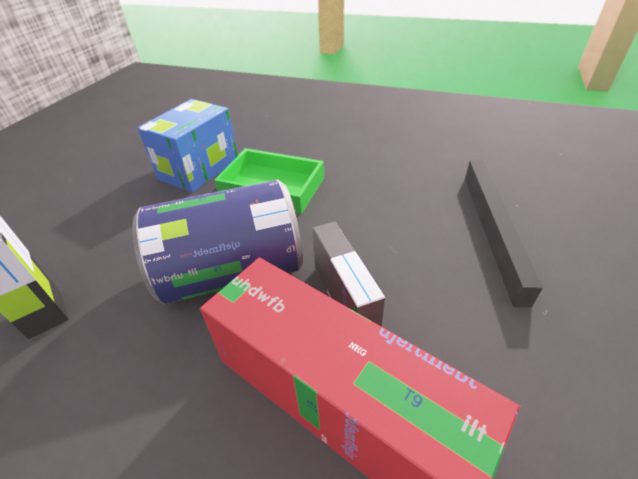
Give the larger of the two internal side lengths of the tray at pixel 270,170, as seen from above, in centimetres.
8.7 cm
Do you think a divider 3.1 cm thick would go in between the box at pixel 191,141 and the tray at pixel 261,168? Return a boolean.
False
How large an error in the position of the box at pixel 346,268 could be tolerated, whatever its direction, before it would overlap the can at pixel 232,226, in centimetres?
1.2 cm
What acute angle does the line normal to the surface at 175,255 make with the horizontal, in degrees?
37°
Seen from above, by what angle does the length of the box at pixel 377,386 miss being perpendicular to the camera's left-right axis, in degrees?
51°
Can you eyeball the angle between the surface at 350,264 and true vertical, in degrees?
90°
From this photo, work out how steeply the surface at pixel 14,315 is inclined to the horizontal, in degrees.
90°
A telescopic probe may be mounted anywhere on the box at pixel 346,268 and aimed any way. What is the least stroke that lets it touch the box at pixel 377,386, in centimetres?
1.2 cm
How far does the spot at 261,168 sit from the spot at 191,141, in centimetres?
8.1 cm
